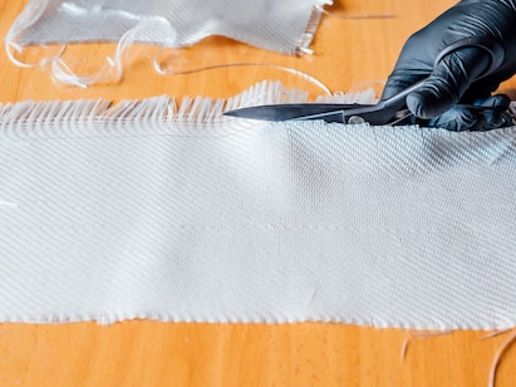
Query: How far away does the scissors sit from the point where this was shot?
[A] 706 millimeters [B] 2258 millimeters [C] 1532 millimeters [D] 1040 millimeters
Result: [A]
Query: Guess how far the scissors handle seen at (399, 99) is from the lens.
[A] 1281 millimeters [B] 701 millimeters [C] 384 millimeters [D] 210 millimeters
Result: [B]
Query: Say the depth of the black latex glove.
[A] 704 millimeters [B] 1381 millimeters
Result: [A]
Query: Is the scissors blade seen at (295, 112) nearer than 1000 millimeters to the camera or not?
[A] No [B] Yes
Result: [B]
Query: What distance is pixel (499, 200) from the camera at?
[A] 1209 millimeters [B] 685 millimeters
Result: [B]
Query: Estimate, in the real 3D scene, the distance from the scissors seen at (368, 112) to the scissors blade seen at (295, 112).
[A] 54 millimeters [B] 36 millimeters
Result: [A]
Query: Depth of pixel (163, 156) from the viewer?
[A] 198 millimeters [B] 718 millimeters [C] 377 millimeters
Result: [B]
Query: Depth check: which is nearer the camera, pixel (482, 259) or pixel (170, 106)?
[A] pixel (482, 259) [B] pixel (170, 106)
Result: [A]
